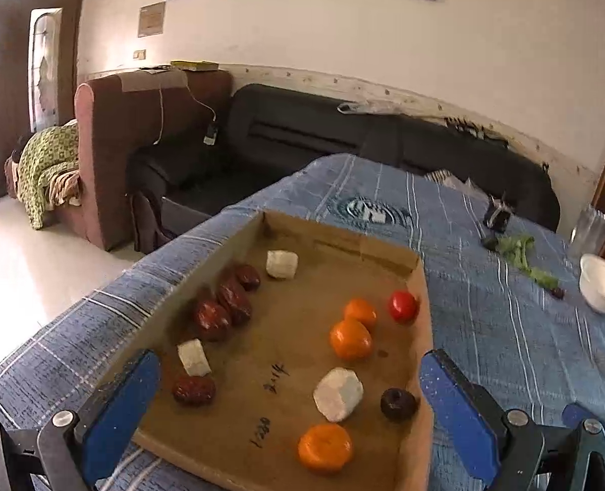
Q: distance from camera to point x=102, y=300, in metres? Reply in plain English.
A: Point x=102, y=300 sits 0.246m from the camera.
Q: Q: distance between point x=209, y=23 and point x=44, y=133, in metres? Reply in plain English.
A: Point x=209, y=23 and point x=44, y=133 sit about 1.327m from each other.
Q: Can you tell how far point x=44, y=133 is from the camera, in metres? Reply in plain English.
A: Relative to the camera, point x=44, y=133 sits at a depth of 1.405m.
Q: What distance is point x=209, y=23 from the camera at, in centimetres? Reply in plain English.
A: Along the camera's viewing axis, point x=209, y=23 is 165.2cm out.
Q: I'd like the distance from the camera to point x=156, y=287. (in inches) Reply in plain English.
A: The distance from the camera to point x=156, y=287 is 10.8in.
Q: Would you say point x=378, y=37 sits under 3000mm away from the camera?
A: Yes
